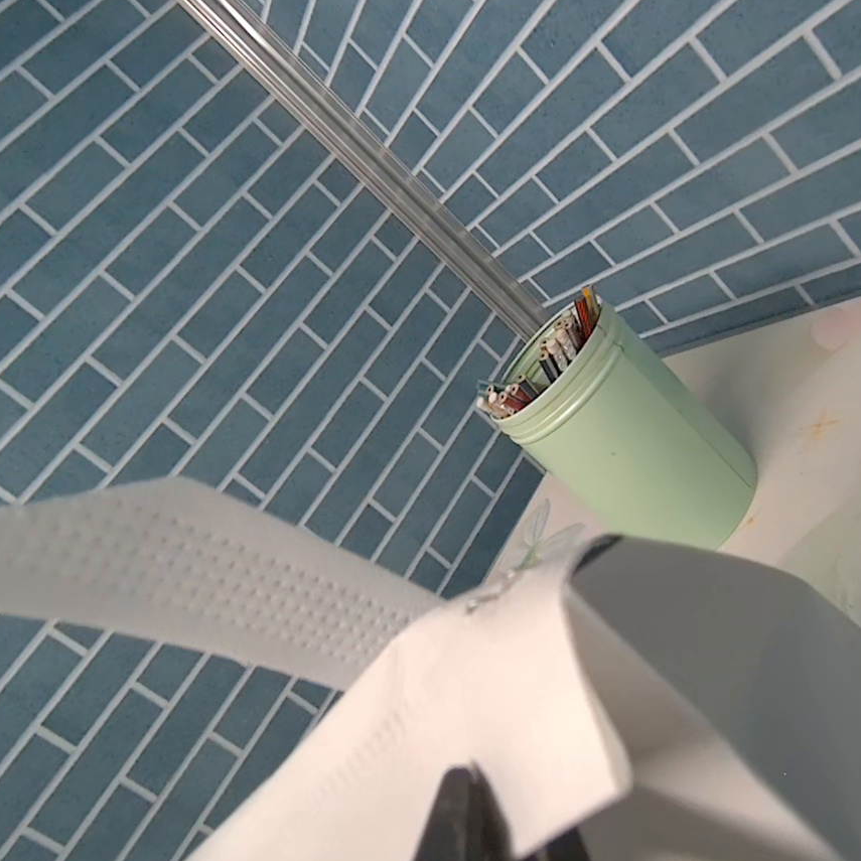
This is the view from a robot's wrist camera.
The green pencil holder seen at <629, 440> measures 3.8 in across.
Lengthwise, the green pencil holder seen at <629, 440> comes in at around 6.2 in.
